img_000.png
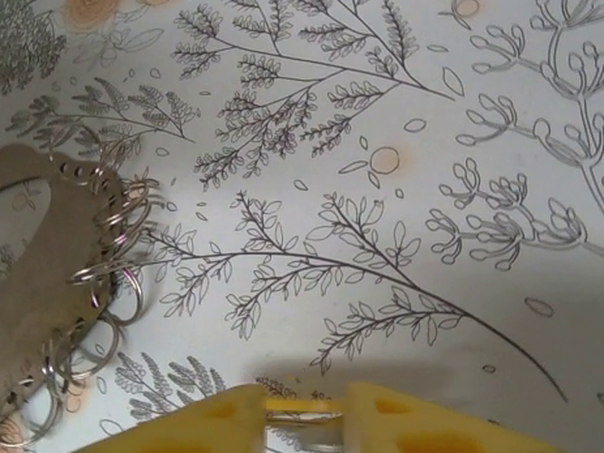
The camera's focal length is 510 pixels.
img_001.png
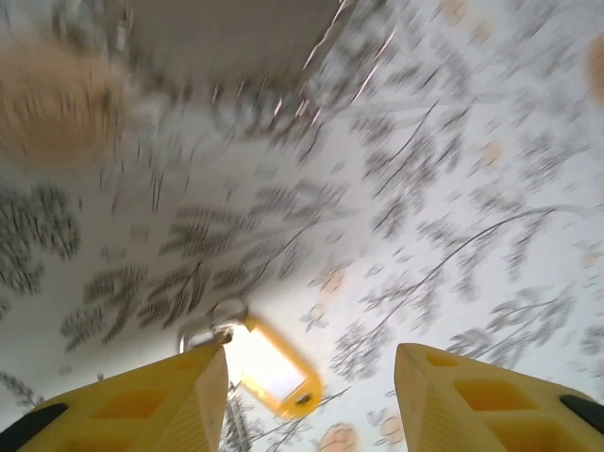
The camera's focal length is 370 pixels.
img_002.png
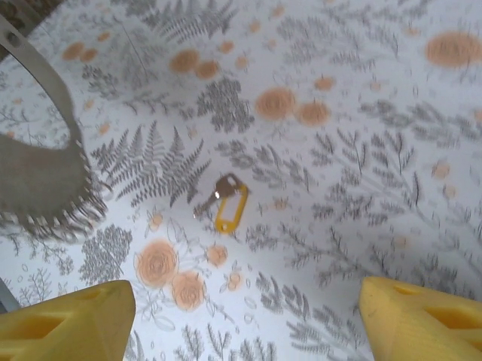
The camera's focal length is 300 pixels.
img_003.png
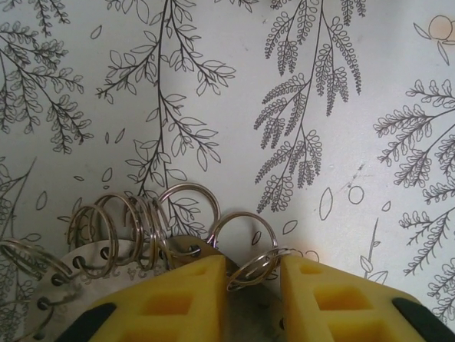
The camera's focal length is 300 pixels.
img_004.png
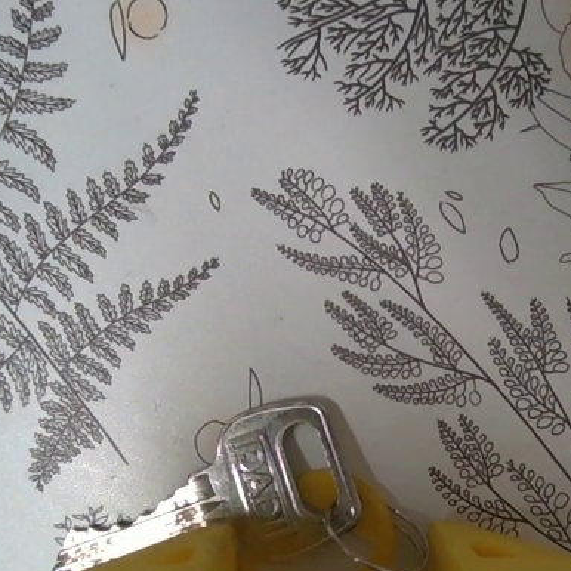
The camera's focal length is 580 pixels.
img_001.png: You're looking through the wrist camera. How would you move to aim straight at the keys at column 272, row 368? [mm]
14 millimeters left and 38 millimeters down.
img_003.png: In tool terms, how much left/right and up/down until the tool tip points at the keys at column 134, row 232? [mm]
40 millimeters left and 6 millimeters up.
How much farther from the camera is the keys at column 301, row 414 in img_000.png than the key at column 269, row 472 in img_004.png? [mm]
45 millimeters.
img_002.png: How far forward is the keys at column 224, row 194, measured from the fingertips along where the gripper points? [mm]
Around 175 millimeters.
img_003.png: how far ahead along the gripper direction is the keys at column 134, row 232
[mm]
Around 11 millimeters.
